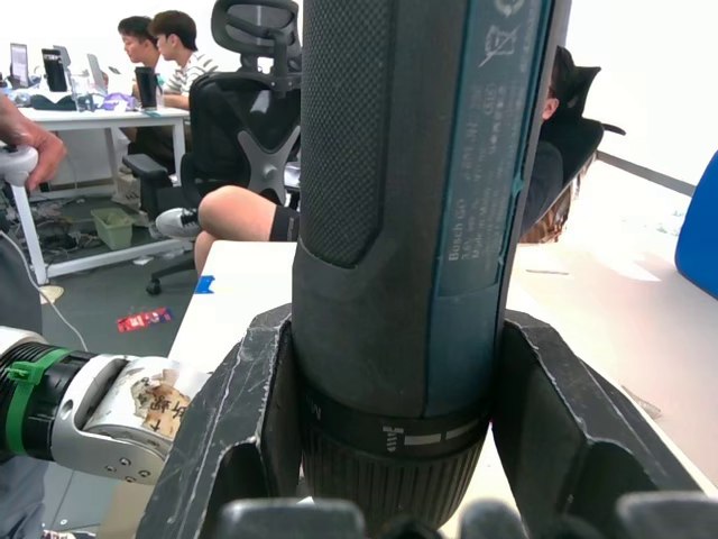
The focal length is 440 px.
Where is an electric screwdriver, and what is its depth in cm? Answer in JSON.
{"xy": [422, 92], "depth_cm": 5.4}
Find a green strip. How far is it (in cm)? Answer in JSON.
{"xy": [26, 373], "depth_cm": 21.2}
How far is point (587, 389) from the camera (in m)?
0.061
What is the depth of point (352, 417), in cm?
7.1
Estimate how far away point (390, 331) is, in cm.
6.3
